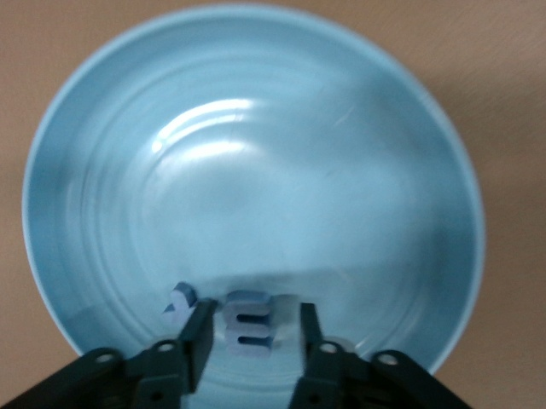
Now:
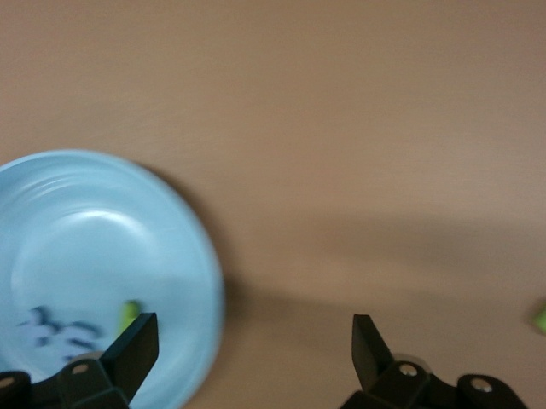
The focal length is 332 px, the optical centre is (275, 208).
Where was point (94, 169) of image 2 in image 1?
[198, 52]
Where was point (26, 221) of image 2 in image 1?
[121, 171]
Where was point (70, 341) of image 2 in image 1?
[235, 318]
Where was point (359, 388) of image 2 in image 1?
on the gripper
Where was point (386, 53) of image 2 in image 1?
out of view
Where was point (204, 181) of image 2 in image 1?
[377, 23]
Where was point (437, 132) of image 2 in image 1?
out of view
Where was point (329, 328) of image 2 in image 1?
out of view
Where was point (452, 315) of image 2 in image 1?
out of view
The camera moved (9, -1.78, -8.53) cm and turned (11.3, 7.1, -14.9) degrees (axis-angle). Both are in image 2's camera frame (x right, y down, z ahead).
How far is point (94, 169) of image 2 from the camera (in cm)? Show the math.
Match in image 1: (198, 52)
Lens distortion: small
Corrected for the turn = (198, 52) rotated by (-11.3, -7.1, 14.9) degrees = (194, 104)
Parallax in x = 194 - 94 = 100 px
Pixels from centre = 194 - 275 = -81 px
Depth = (focal length * move right - pixels from centre * move ahead) / parallax = (332 * 9 - (-81) * (-8.53)) / 100 = (2988 - 690.93) / 100 = 2297.07 / 100 = 23.0 cm
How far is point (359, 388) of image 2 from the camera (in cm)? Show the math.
Match in image 1: it moves with the camera, so can't triangulate
Depth: about 24.1 cm
